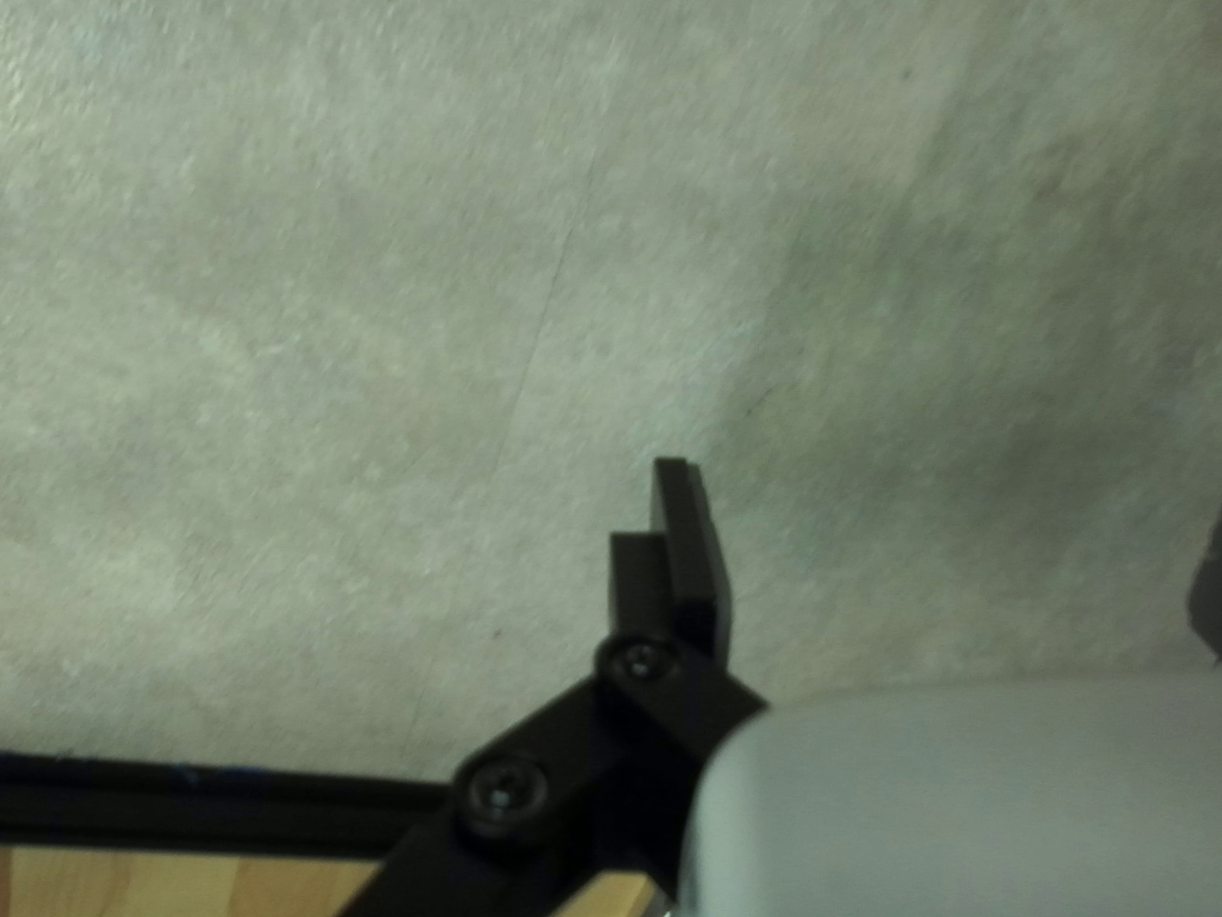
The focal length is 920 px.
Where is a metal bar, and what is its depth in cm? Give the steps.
Pixel: (47, 801)
Edge pixels: (102, 848), (108, 762)
Apparent span = √((108 - 102)² + (848 - 762)²) = 86 px
Real span ≈ 2.5 cm
Depth = focal length · real span / apparent span = 920 · 2.5 / 86 = 26.7 cm
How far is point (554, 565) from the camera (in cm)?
28.1
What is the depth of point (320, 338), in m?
0.230
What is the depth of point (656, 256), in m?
0.235
